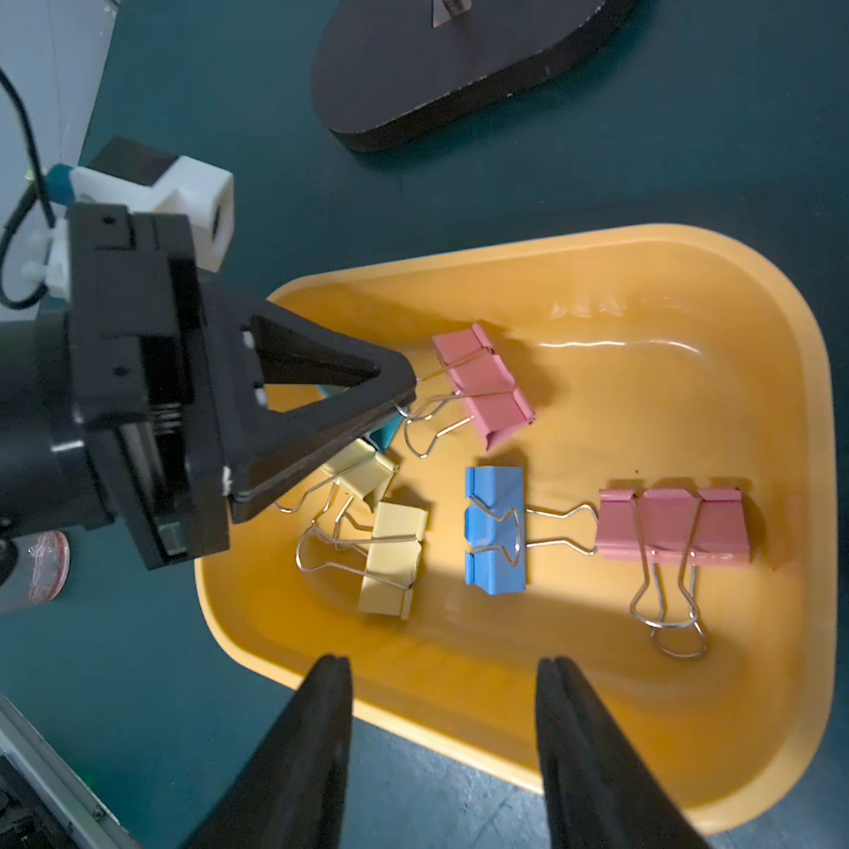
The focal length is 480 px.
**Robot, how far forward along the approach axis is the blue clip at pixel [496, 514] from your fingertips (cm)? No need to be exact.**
11

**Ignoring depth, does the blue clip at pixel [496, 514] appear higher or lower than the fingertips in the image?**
Higher

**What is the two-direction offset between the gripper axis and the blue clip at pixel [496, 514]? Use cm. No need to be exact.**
3 to the right and 5 down

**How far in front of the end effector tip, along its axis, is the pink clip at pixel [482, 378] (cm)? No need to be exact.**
14

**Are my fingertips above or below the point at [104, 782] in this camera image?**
Above

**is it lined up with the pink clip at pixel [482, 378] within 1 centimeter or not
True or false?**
False

